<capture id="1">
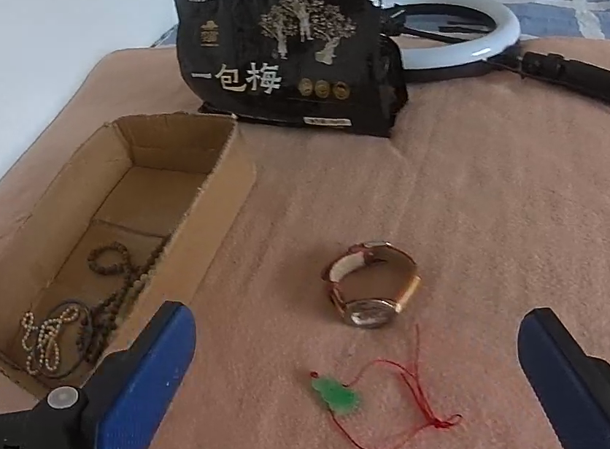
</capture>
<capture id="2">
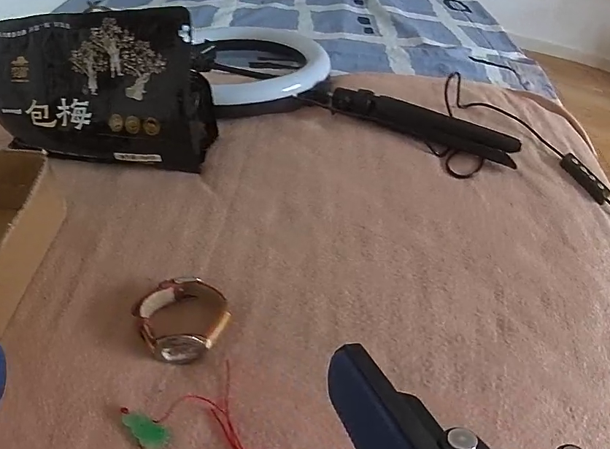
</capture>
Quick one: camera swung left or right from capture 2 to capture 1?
Left
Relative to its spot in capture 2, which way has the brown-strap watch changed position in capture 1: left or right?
Right
